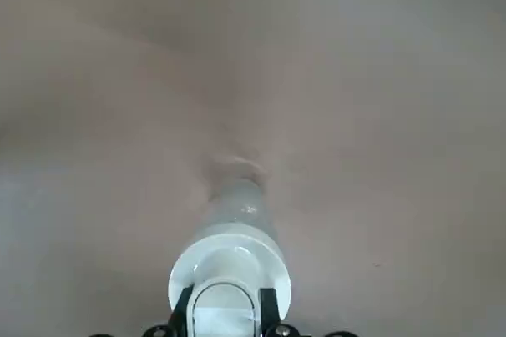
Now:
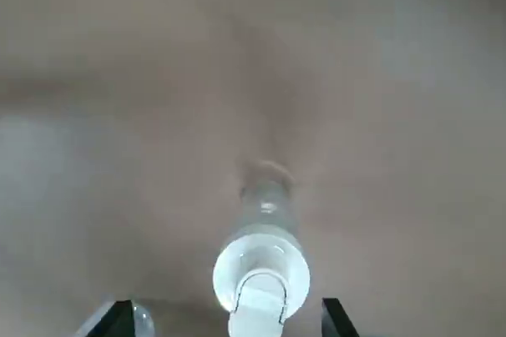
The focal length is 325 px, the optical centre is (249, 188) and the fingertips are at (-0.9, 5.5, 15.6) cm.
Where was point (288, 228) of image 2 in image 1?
[254, 223]
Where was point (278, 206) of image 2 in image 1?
[249, 205]
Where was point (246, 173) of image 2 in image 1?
[211, 176]
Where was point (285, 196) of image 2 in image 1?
[258, 191]
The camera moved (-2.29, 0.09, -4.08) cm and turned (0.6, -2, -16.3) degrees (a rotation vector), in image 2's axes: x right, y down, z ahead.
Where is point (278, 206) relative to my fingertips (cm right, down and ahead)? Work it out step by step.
In image 1: (249, 205)
Lens distortion: small
Without the rotation = (249, 205) rotated by (-0.6, 2, 16.3) degrees = (255, 209)
Shift in x = 255 − 278 = -23 px
Pixels from centre = 255 − 249 = 6 px
Depth = (focal length × move right − pixels from centre × move ahead) / shift = (325 × (-2.29) − 6 × (-4.08)) / (-23) = (-744.25 − (-24.48)) / (-23) = -719.77 / (-23) = 31.3 cm
Right of the camera = (x − centre x) × depth / focal length = (278 − 249) × 31.3 / 325 = 2.8 cm
Down from the camera = (y − centre y) × depth / focal length = (206 − 188) × 31.3 / 325 = 1.7 cm
Offset = (right, down, depth) − fingertips = (2.8, 1.7, 31.3) − (-0.9, 5.5, 15.6) = (3.7, -3.8, 15.7) cm
Between the fingers? no
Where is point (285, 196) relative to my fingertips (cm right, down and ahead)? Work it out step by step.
In image 1: (258, 191)
Lens distortion: small, but there's too little parallax to triangulate reliably
Estimated depth ≈ 40.4 cm
Right of the camera = (x − centre x) × depth / focal length = (285 − 249) × 40.4 / 325 = 4.5 cm
Down from the camera = (y − centre y) × depth / focal length = (196 − 188) × 40.4 / 325 = 1.0 cm
Offset = (right, down, depth) − fingertips = (4.5, 1.0, 40.4) − (-0.9, 5.5, 15.6) = (5.4, -4.5, 24.8) cm
Between the fingers? no
